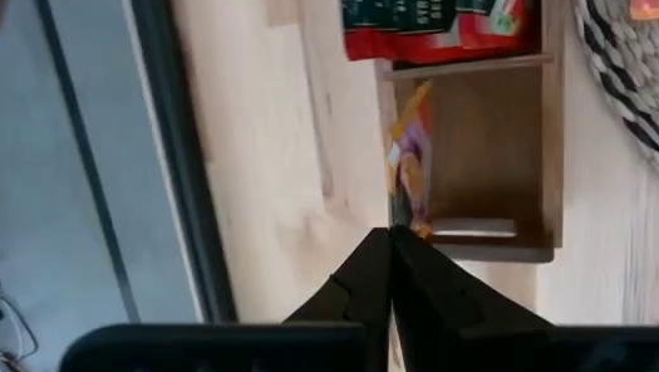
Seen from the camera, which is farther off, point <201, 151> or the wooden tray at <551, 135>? Looks like point <201, 151>.
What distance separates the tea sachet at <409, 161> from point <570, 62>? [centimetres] Estimated: 9.3 cm.
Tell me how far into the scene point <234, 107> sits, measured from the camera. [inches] It's roughly 11.1 in from the lens.
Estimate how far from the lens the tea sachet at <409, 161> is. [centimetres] It's 18.6 cm away.
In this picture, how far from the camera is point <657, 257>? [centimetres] Close to 19.5 cm.
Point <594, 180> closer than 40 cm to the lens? Yes.
